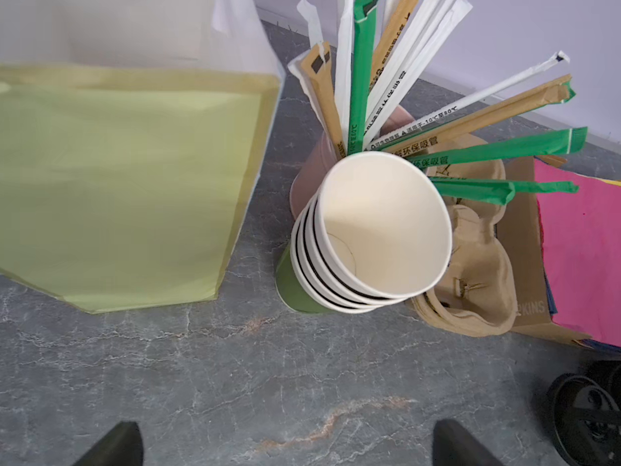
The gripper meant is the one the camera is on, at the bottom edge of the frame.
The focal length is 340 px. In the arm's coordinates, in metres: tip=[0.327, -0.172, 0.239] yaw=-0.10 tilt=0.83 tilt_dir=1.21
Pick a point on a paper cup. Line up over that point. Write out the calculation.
Paper cup: pixel (381, 217)
Going straight down, the gripper lands at: (207, 398)
Gap right in the image ≈ 0.106 m
Gap up in the image ≈ 0.118 m
Image right, in the arm's axes = (cos(yaw), sin(yaw)) = (cos(-0.10), sin(-0.10)) = (0.995, -0.100)
Image up, in the arm's axes = (-sin(yaw), cos(yaw)) = (0.100, 0.995)
Move = gap right × image right + gap up × image up = 0.106 × (0.995, -0.100) + 0.118 × (0.100, 0.995) = (0.117, 0.107) m
Goal = tip + move = (0.327, -0.172) + (0.117, 0.107) = (0.444, -0.065) m
Length of the move = √(0.117² + 0.107²) = 0.159 m
Lined up already (within 0.02 m)? 0.159 ≥ 0.02, so no
